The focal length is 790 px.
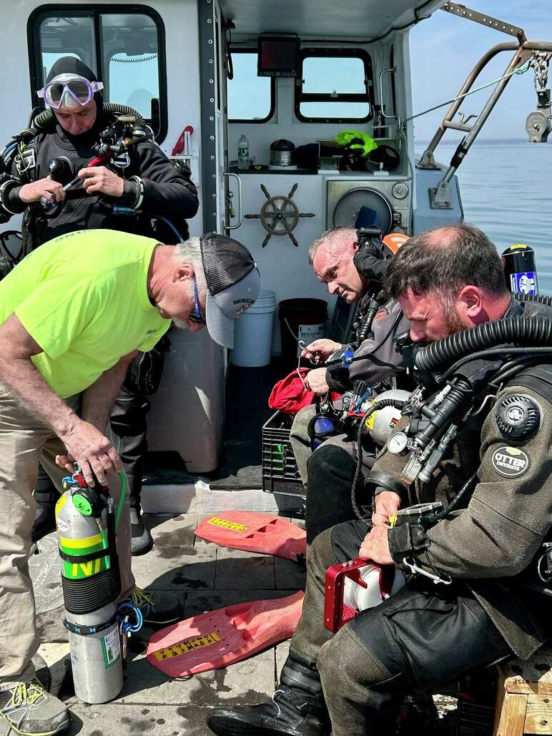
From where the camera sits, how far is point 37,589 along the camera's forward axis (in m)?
3.87

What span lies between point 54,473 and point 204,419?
148 cm

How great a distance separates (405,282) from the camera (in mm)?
2419

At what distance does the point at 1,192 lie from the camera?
4.05 meters

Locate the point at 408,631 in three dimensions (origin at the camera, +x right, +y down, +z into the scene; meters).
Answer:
(0.39, 0.77, 2.29)

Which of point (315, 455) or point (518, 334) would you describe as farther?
point (315, 455)

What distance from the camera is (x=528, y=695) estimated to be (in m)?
2.19

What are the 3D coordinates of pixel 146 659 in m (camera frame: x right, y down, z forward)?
(-0.54, 1.22, 3.28)

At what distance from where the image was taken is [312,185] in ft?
21.8

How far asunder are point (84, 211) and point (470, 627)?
280 cm

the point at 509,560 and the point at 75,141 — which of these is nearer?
the point at 509,560

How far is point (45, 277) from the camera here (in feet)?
8.85

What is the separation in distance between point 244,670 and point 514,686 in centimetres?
137

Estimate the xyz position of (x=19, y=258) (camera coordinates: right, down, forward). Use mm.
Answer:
(-1514, -644, 4729)

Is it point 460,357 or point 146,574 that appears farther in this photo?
point 146,574

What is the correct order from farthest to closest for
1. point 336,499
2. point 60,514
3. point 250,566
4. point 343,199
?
point 343,199
point 250,566
point 336,499
point 60,514

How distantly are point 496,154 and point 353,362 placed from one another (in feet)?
192

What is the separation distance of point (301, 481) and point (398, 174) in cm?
383

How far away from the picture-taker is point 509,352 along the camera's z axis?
2130 millimetres

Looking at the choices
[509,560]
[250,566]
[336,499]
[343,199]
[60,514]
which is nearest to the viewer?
[509,560]

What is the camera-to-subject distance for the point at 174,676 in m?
3.17

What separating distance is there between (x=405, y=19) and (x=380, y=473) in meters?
5.17

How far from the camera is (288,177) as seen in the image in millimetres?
6641
